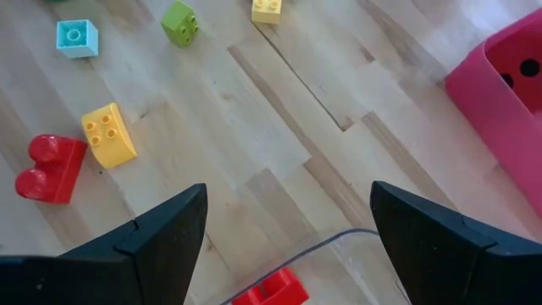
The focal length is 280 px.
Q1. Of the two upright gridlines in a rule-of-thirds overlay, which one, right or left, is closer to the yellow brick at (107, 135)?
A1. left

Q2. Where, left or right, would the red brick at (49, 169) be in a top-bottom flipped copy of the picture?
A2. left

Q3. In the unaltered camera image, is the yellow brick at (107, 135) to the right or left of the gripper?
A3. left

